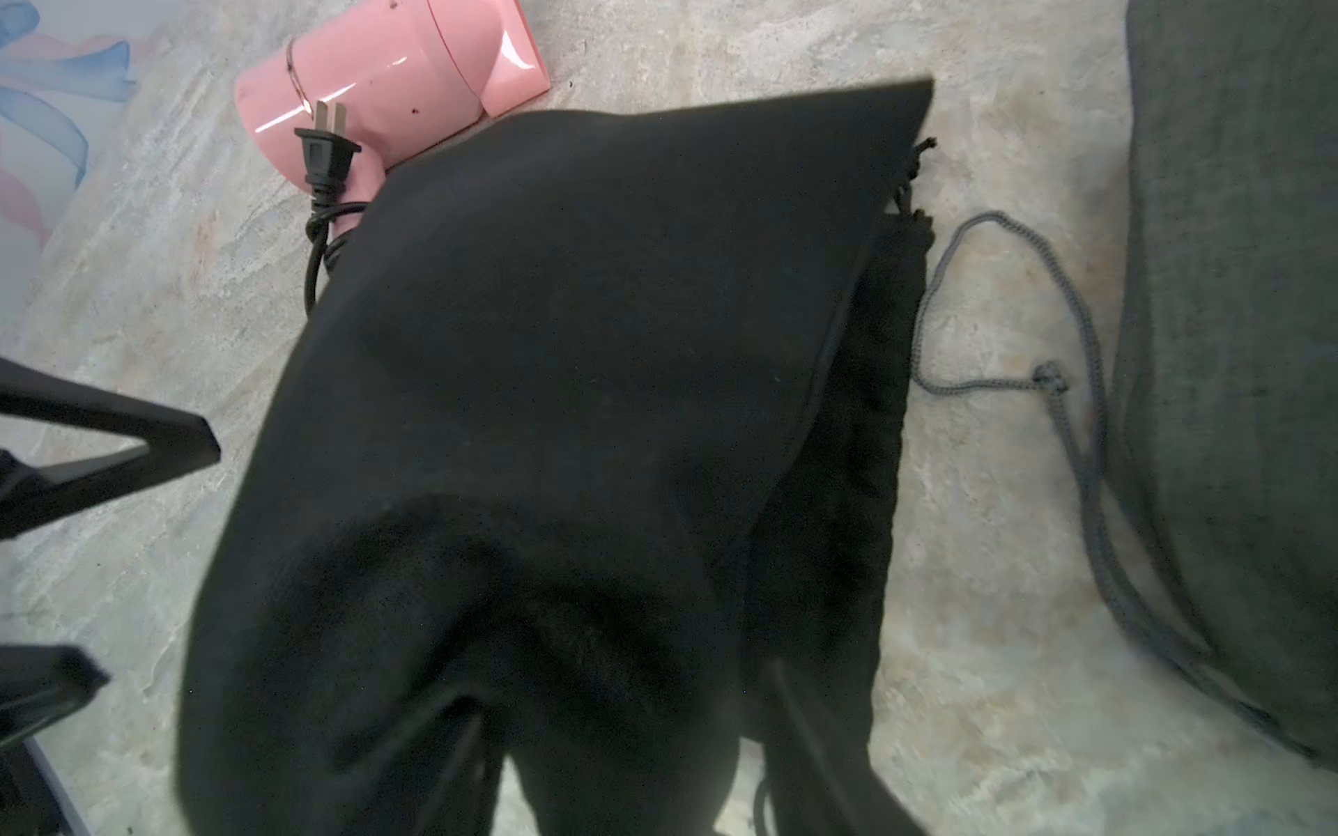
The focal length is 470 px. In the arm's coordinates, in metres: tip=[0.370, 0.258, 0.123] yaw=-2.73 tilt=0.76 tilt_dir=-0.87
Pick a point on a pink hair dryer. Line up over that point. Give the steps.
Pink hair dryer: at (415, 65)
Where the gripper would land: (712, 615)
Error right in the image: about -0.130 m
Error up in the image: about 0.240 m
Image right, in the arm's axes = (cos(yaw), sin(yaw)) = (cos(-2.73), sin(-2.73)) = (-0.916, -0.400)
Image up, in the arm's axes = (-sin(yaw), cos(yaw)) = (0.400, -0.916)
Move = error right * image right + error up * image up = -0.130 * (-0.916, -0.400) + 0.240 * (0.400, -0.916) = (0.215, -0.168) m
Goal = tip + move = (0.370, 0.258) + (0.215, -0.168) = (0.585, 0.090) m
Distance to move = sqrt(0.215^2 + (-0.168)^2) = 0.273 m
Lined up to begin with (within 0.02 m)? 0.273 >= 0.02, so no
